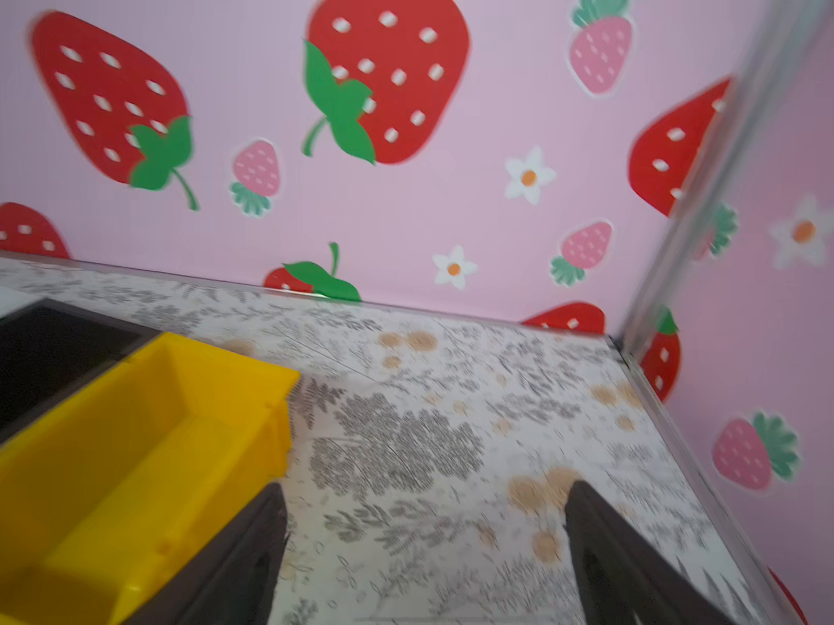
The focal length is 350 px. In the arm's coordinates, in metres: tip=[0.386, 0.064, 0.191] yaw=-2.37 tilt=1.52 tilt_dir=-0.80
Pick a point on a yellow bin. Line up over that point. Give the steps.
Yellow bin: pixel (93, 487)
Where the gripper would land: below the image
Error right in the image ~ -0.212 m
Error up in the image ~ 0.092 m
Image right, in the arm's axes = (cos(yaw), sin(yaw)) = (cos(-2.37), sin(-2.37)) = (-0.717, -0.697)
Image up, in the arm's axes = (-sin(yaw), cos(yaw)) = (0.697, -0.717)
Move = error right * image right + error up * image up = -0.212 * (-0.717, -0.697) + 0.092 * (0.697, -0.717) = (0.216, 0.082) m
New position = tip + move = (0.386, 0.064) + (0.216, 0.082) = (0.602, 0.146) m
Distance to move = sqrt(0.216**2 + 0.082**2) = 0.231 m
Lined up to begin with (within 0.02 m)? 0.231 >= 0.02, so no
